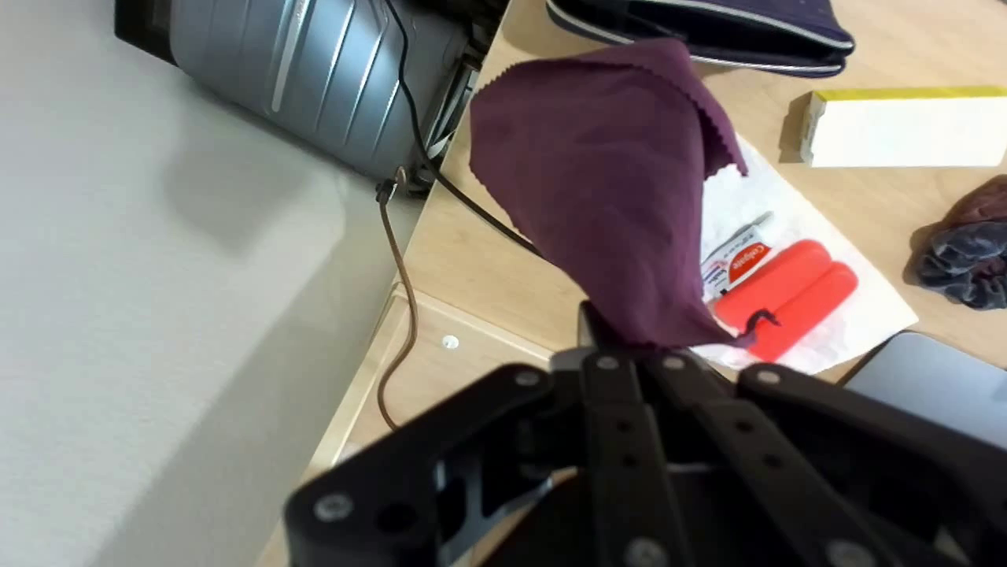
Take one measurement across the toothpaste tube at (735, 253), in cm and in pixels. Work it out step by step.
True size ~ 3.6 cm
Opposite edges: (726, 243), (752, 272)
Apparent size = sqrt((752 - 726)**2 + (272 - 243)**2) = 39 px
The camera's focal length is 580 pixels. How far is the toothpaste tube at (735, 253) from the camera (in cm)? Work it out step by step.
Depth = focal length * true size / apparent size = 580 * 3.6 / 39 = 53.5 cm
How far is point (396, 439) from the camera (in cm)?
10.1
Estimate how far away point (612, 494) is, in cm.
8.0
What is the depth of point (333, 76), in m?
1.035
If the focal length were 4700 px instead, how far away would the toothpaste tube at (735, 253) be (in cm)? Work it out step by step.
Depth = focal length * true size / apparent size = 4700 * 3.6 / 39 = 433.8 cm
